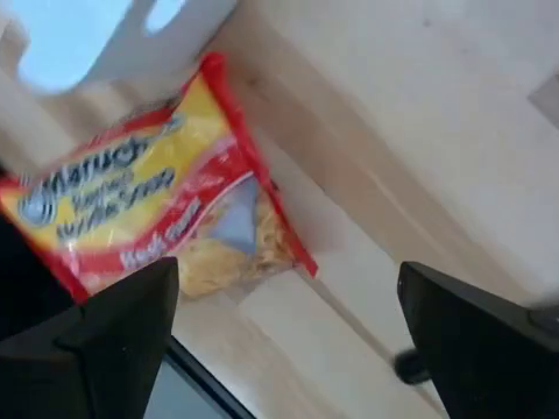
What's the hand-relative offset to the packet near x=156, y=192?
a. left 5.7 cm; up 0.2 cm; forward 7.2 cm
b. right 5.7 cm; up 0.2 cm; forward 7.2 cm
a
